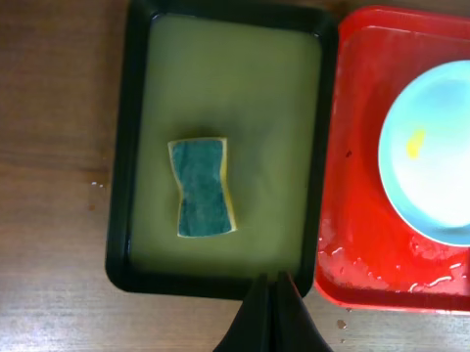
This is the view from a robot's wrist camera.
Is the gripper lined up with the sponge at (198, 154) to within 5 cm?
no

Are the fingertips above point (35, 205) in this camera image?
no

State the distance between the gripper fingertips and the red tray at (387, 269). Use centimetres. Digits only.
27.5

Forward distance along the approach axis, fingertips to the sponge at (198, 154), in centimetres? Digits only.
20.1

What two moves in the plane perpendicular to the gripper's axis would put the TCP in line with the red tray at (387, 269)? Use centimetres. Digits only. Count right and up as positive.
[11.7, -16.3]

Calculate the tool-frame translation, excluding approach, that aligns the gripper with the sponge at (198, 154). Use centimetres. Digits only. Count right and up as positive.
[-7.2, -3.9]

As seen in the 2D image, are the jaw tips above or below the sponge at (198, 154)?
below

